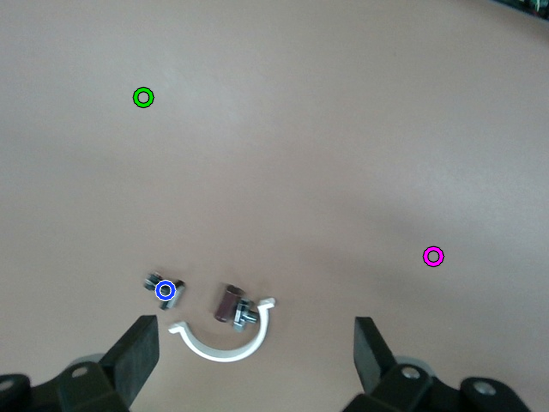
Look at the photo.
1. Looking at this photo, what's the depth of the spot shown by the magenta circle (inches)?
22.8 inches
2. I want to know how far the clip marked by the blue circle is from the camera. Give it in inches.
23.3 inches
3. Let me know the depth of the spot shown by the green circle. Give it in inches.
21.9 inches
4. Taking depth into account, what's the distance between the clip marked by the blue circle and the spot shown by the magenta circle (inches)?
18.7 inches
